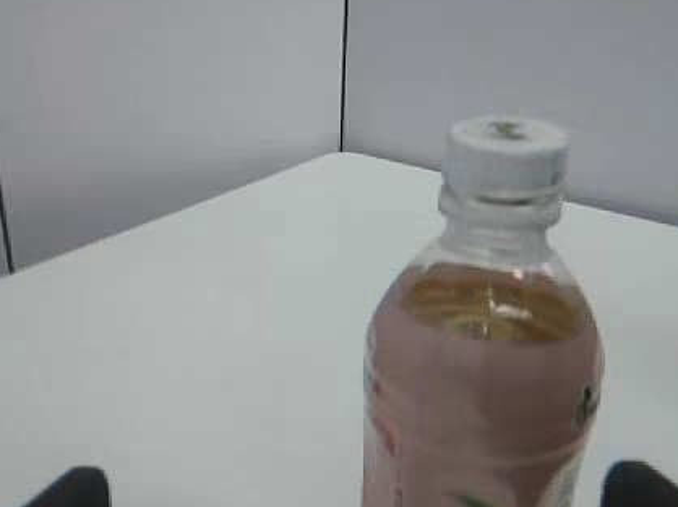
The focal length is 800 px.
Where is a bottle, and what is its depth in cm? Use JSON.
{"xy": [484, 342], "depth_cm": 19.1}
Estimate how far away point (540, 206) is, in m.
0.190
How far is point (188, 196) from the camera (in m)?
0.767
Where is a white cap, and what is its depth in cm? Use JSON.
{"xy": [505, 161], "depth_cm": 18.3}
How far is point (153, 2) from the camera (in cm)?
66.4
